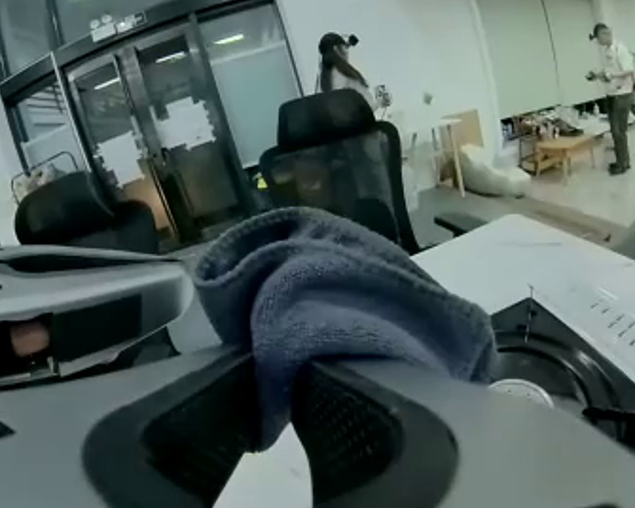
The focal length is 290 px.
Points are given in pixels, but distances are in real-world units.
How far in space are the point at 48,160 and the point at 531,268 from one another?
12.931ft

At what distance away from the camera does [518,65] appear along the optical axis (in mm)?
2969

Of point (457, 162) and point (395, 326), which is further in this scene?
point (457, 162)

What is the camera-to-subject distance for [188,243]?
3236mm

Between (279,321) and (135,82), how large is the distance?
347.0cm

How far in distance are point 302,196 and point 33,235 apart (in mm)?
869

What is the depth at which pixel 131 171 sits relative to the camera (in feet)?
8.948

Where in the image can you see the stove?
(594, 378)

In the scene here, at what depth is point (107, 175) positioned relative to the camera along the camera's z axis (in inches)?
105.02

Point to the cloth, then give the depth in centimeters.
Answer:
(334, 281), 10.2 centimeters

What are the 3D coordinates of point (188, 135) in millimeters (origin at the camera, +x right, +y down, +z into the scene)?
(-1395, -1269, 2732)

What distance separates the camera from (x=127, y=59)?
86.82 inches

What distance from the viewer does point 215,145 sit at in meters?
2.838

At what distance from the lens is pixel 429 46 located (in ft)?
8.556

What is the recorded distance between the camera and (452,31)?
257.9 cm

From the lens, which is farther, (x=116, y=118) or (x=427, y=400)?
(x=116, y=118)

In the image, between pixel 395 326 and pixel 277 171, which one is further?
pixel 277 171

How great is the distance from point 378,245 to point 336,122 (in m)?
0.951

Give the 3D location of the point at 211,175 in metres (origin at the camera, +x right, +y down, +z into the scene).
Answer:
(-1.184, -0.865, 2.970)
